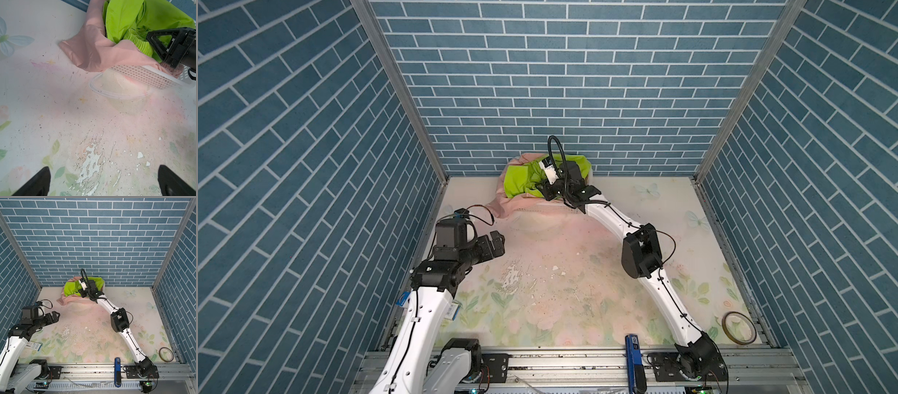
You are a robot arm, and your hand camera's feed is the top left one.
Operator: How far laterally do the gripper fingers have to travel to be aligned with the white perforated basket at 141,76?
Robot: 132 millimeters to the right to line up with the white perforated basket at 141,76.
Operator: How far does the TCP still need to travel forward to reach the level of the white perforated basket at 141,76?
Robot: 314 millimeters along the approach axis.
